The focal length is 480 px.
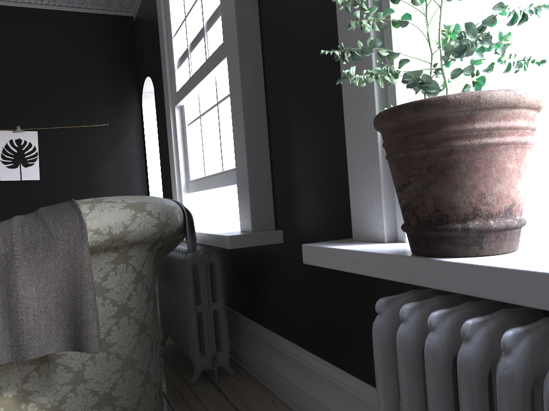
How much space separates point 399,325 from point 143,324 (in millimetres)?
1435

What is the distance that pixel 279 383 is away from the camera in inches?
101

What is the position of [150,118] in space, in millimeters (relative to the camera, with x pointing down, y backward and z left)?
(-1218, -5991, 1558)

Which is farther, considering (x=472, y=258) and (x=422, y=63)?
(x=422, y=63)

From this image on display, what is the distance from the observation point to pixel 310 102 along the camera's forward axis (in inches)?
81.8

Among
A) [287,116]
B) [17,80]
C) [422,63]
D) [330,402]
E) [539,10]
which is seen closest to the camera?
[539,10]

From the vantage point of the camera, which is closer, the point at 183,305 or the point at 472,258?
the point at 472,258

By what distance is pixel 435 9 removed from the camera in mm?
1568

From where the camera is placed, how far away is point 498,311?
0.91 m

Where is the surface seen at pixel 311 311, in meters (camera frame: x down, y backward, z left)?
(0.45, -2.23, -0.17)

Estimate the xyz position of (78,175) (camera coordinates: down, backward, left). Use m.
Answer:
(-0.47, -5.73, 2.36)

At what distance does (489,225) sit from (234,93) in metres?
1.81

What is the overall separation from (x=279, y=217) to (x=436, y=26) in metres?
1.22

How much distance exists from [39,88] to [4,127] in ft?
1.97

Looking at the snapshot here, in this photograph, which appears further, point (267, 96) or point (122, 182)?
point (122, 182)

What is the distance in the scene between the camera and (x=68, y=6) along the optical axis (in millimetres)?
5666

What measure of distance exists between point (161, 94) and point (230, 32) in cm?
253

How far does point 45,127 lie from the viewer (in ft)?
18.3

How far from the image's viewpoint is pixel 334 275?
6.61ft

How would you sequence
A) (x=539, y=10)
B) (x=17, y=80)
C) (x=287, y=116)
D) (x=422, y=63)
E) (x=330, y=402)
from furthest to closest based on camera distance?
(x=17, y=80) > (x=287, y=116) > (x=330, y=402) > (x=422, y=63) > (x=539, y=10)

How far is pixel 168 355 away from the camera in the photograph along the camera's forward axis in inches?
137

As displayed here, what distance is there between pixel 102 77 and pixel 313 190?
15.3ft

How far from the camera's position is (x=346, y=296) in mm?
1939
